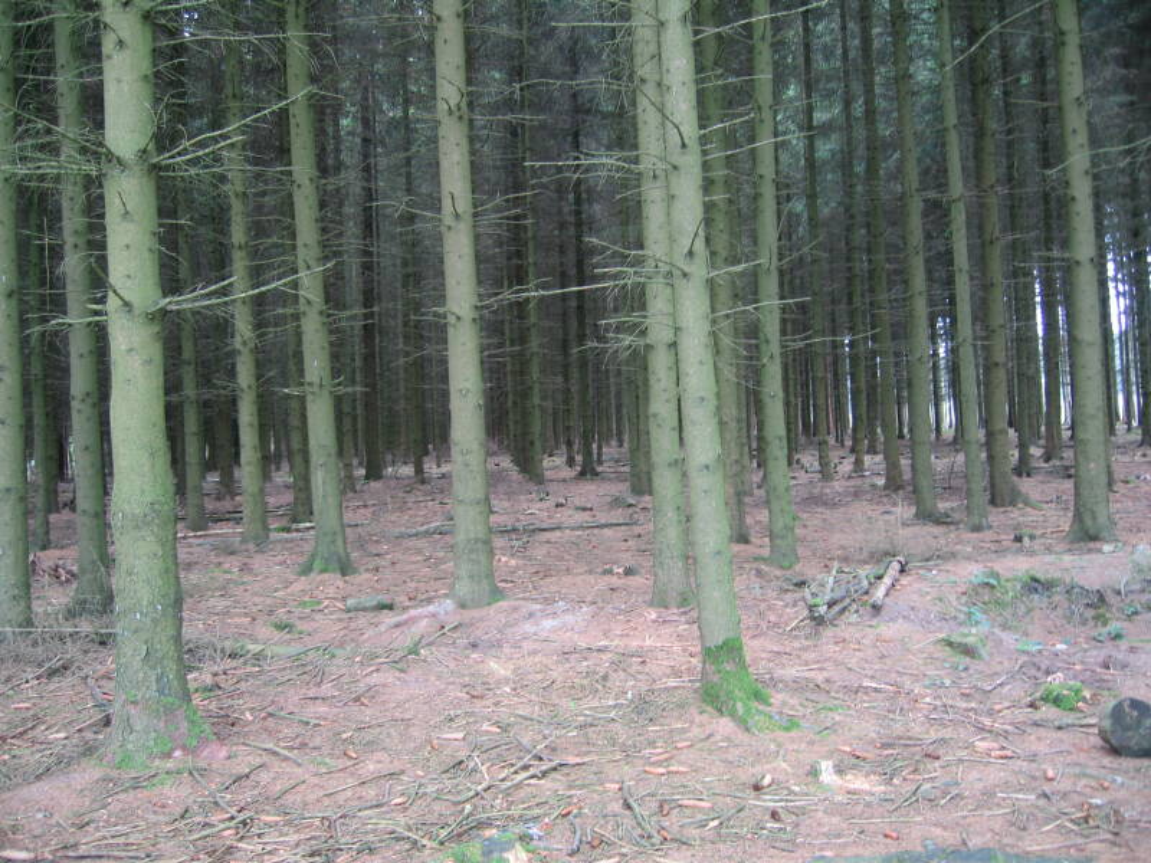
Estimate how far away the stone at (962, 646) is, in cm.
704.3
